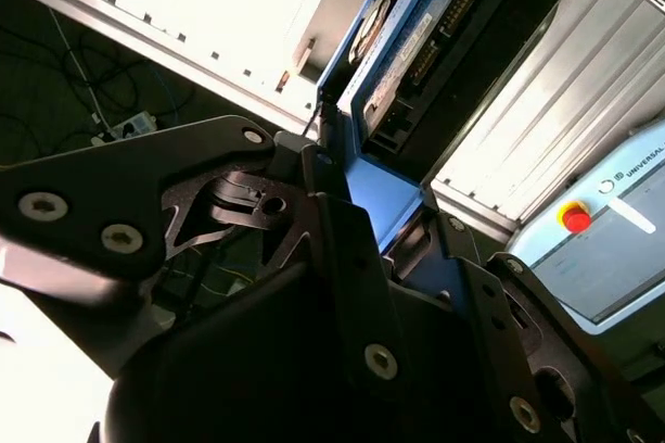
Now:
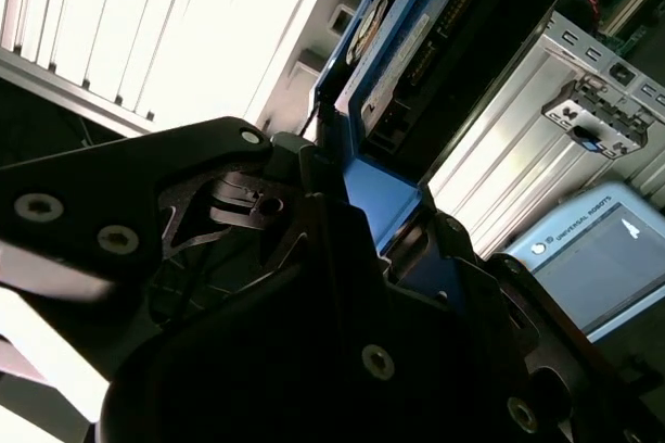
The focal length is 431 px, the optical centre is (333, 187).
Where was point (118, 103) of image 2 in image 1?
[147, 21]
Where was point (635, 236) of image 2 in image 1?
out of view
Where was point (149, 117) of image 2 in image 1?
[180, 38]
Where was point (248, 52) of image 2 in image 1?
out of view
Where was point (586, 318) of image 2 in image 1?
[650, 270]
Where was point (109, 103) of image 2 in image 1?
[136, 20]
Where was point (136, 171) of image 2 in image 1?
on the gripper
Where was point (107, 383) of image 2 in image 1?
on the gripper
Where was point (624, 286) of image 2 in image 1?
out of view
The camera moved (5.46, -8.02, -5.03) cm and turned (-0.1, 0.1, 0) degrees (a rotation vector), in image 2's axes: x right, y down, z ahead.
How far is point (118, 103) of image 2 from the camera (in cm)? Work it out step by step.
Same point in image 1: (147, 21)
Lens distortion: small
Corrected for the turn = (147, 21) rotated by (0.1, -0.1, 0) degrees = (146, 20)
Disparity in y = 20 - 103 = -83 px
Pixels from centre = 20 - 187 = -167 px
Depth = (focal length * move down - pixels from centre * move ahead) / disparity = (431 * (-8.02) - (-167) * (-5.03)) / (-83) = (-3456.62 - 840.01) / (-83) = -4296.63 / (-83) = 51.8 cm
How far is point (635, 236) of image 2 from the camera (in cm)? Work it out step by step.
Same point in image 1: out of view, so can't triangulate
Depth by eye ~ 54.2 cm
